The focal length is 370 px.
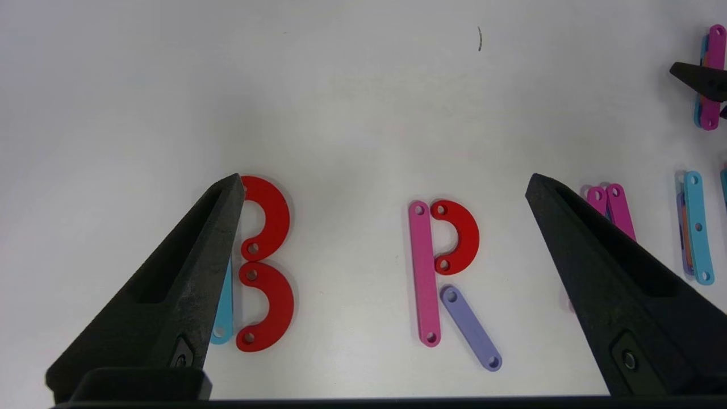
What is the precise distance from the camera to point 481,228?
1.155 feet

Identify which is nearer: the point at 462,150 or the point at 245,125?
the point at 245,125

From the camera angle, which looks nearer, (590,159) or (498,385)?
(498,385)

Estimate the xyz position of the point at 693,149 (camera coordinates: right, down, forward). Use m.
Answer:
(0.376, -0.059, 0.408)

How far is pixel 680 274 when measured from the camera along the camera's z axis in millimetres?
385

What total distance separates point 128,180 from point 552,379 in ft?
1.39

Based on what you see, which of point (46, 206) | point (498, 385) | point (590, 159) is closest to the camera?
point (46, 206)

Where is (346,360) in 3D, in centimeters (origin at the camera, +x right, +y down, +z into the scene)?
(-1.2, 13.7, 31.5)

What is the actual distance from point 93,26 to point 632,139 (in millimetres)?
543

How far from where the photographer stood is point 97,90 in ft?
1.02

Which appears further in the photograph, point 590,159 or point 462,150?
point 590,159

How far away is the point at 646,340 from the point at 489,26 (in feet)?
1.26

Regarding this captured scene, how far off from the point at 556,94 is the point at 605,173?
3.85 inches

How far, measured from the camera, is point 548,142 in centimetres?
37.7

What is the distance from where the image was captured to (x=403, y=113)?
0.35 metres

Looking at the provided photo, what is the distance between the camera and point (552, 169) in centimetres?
37.4

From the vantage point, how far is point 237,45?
0.34 m

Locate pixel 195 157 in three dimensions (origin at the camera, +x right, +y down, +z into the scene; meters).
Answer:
(-0.142, -0.038, 0.316)

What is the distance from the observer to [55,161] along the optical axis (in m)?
0.30

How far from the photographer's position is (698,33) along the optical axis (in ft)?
1.43

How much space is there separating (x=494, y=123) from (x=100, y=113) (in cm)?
36.2

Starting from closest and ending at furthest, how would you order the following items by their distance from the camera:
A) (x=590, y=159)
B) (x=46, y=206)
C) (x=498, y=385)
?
(x=46, y=206)
(x=498, y=385)
(x=590, y=159)

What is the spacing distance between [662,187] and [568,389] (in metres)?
0.24
